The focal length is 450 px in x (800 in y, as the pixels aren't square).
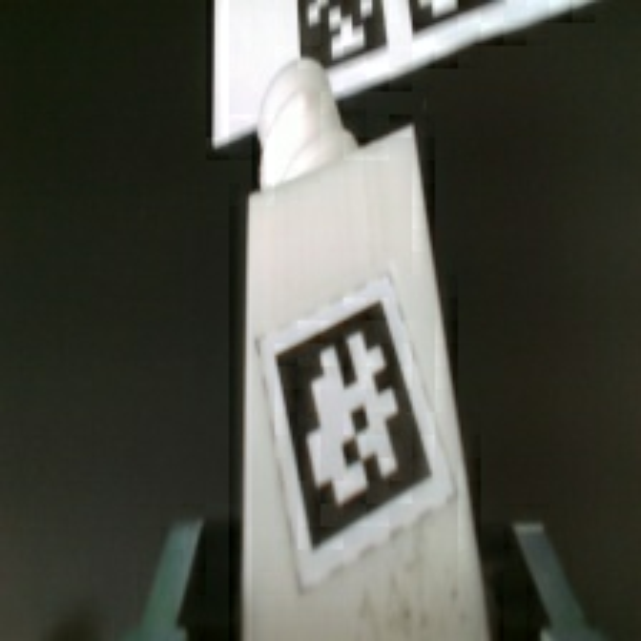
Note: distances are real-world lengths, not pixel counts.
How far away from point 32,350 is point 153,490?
0.301 feet

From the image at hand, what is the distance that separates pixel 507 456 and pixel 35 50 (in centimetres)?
32.6

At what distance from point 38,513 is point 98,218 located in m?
0.093

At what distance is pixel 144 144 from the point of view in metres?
0.262

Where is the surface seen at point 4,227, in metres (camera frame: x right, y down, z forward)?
(-0.191, -0.030, 0.270)

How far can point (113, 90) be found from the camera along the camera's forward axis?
27.9cm

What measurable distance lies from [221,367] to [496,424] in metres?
0.123

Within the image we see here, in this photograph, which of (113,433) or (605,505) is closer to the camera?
(605,505)

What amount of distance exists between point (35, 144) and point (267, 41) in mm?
151

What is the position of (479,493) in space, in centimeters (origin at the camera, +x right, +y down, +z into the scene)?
(6.0, 3.9, 17.6)

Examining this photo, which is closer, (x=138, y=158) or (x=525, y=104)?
(x=525, y=104)

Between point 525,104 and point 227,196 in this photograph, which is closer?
point 525,104

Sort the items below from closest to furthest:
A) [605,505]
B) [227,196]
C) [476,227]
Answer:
[605,505] → [476,227] → [227,196]

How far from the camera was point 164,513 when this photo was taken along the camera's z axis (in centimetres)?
20.2

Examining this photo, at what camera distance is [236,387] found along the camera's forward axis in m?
0.210

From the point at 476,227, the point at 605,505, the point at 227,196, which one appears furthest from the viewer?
the point at 227,196

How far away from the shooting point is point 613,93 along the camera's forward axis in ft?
0.677

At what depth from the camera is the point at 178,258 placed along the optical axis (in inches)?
9.29

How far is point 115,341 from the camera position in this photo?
0.760 ft

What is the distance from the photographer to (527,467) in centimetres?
17.5

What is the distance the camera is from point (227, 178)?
0.242m

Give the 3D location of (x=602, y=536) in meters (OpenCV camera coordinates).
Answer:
(0.100, 0.045, 0.164)
